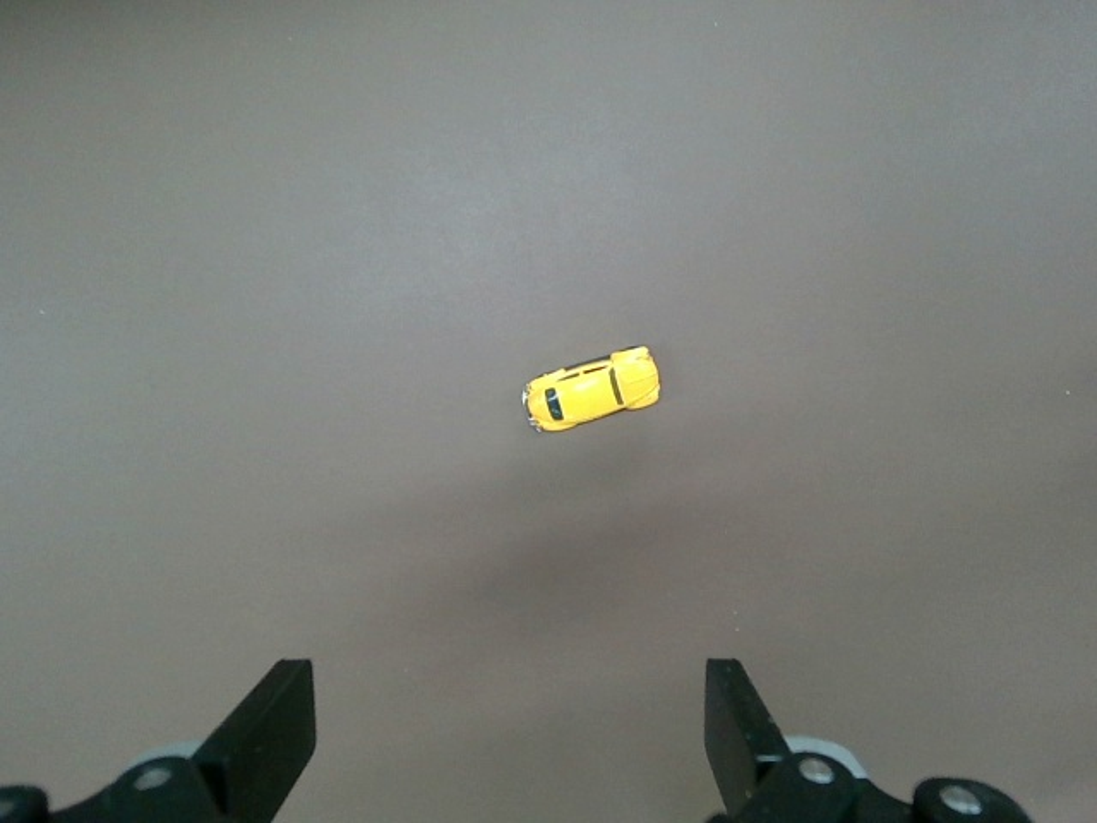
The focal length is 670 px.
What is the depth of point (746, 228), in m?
0.534
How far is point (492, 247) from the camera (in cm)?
52.8
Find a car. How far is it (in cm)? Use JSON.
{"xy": [590, 390], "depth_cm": 51.4}
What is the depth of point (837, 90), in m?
0.522
